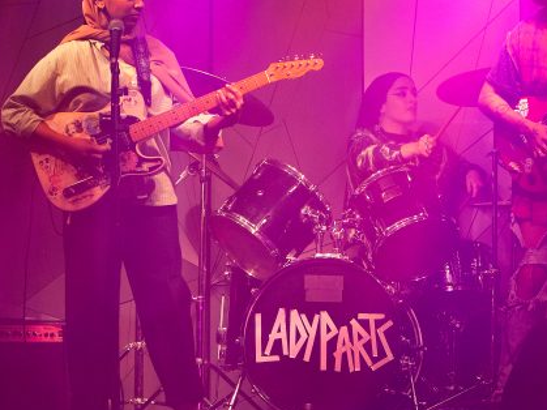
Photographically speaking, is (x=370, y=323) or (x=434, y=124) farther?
(x=434, y=124)

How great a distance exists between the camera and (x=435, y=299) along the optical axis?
265 inches

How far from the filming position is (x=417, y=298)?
265 inches

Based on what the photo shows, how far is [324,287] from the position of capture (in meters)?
6.43

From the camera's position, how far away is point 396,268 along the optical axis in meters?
6.62

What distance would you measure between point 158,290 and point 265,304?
3.18ft

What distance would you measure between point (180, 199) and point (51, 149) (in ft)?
7.34

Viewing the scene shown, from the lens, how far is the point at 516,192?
726 centimetres

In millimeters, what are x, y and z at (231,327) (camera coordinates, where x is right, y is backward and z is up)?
(-216, -6704, -621)

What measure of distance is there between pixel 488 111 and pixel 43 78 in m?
2.70

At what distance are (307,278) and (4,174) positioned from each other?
2.39 metres

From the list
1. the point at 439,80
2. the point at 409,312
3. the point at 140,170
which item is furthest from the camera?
the point at 439,80

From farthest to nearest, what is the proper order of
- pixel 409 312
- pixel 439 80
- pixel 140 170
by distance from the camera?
pixel 439 80 > pixel 409 312 > pixel 140 170

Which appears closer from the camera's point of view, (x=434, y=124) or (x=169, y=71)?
(x=169, y=71)

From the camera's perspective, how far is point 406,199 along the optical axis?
659 cm

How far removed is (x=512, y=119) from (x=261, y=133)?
5.04ft

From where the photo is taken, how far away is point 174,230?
562 centimetres

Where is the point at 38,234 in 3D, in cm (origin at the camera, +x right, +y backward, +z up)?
(-143, -788, -18)

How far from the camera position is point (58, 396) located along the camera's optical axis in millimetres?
6620

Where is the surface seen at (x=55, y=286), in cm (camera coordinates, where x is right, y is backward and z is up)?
(-133, -789, -50)

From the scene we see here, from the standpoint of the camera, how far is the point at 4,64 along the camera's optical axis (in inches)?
312

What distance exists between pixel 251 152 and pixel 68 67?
2.25 m

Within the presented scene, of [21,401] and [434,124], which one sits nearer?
[21,401]
